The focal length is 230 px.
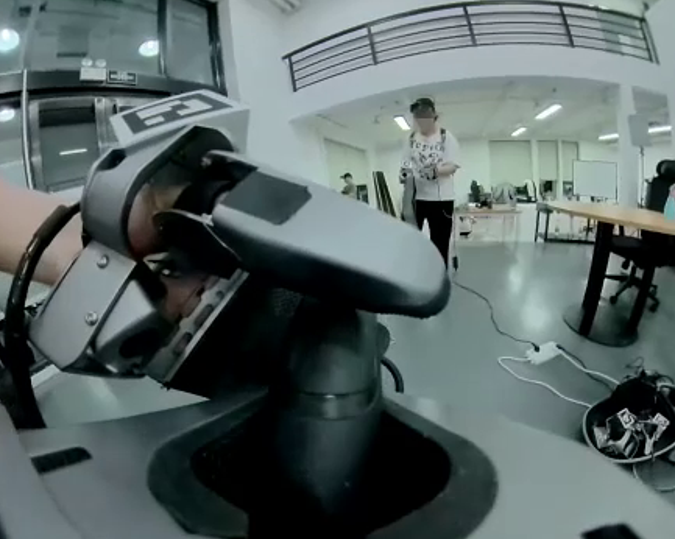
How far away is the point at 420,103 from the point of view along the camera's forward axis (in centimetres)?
179.8

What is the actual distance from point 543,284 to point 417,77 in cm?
324.8

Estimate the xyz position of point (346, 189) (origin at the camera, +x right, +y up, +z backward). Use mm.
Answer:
(239, 1973, -5640)

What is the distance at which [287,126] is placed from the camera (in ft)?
12.629

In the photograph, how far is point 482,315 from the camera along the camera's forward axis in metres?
1.574

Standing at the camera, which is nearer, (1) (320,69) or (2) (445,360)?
(2) (445,360)

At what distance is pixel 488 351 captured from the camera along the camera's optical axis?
1.204 meters

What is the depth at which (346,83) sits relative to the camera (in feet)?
10.931

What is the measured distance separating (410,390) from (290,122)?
4.535 meters

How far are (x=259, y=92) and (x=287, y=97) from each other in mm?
774

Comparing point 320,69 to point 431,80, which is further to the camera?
point 320,69

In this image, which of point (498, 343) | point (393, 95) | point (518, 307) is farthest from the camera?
point (393, 95)

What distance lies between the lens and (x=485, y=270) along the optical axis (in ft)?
7.828

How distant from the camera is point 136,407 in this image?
3.271 feet

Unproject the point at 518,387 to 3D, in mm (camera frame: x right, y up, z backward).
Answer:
(883, -559, -920)

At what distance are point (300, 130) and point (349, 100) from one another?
1218 mm

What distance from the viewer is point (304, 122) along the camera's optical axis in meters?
4.242

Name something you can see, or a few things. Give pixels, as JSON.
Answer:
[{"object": "curved grip", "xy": [315, 253]}]
